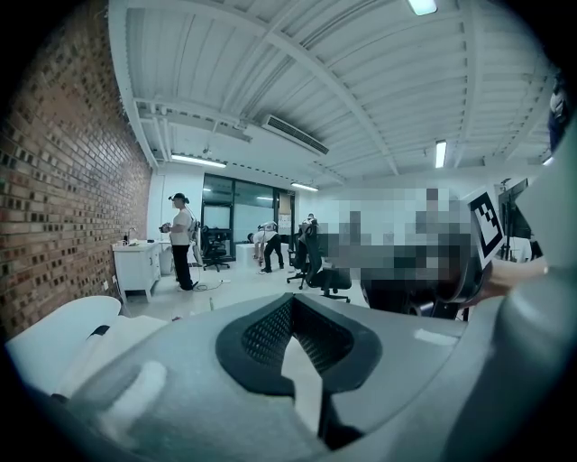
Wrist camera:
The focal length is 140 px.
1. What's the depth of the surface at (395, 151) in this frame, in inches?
96.0 in
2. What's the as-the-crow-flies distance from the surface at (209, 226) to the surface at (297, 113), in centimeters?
350.4 cm
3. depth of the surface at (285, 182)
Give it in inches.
193.5 in
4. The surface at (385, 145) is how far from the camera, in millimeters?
2242 mm
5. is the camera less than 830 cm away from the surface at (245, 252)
yep
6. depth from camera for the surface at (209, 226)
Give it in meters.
3.577 m
